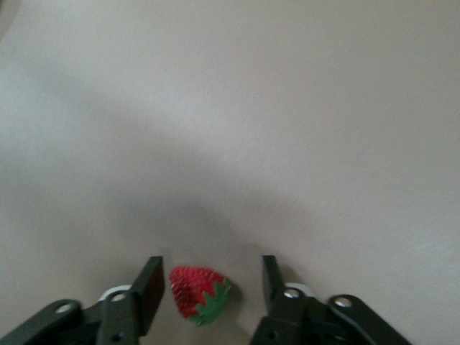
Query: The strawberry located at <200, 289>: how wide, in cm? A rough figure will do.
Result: 3 centimeters
